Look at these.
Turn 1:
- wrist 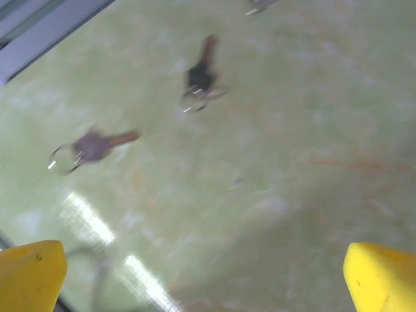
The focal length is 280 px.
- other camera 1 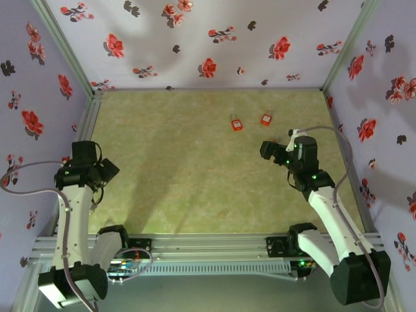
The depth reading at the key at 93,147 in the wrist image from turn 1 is 23.4 cm.
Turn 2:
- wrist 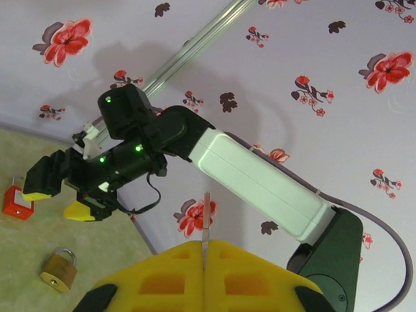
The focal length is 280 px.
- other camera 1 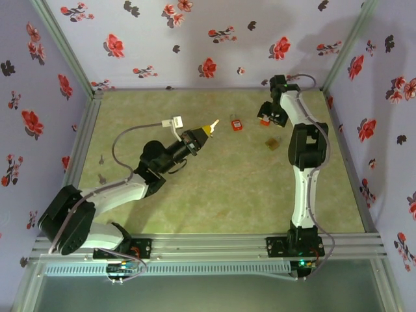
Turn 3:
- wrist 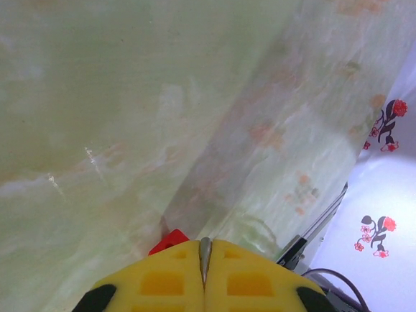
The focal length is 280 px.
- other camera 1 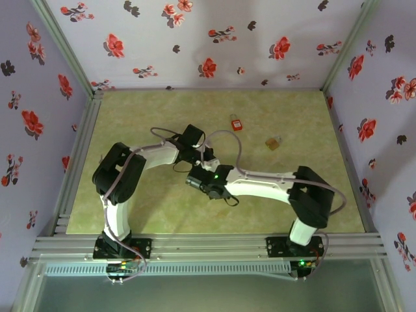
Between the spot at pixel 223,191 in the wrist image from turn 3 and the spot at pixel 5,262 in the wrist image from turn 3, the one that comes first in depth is the spot at pixel 5,262 in the wrist image from turn 3.
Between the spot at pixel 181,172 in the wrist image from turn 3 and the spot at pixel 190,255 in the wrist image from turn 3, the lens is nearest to the spot at pixel 190,255 in the wrist image from turn 3.
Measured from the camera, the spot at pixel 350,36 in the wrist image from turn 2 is 70.5 cm away.
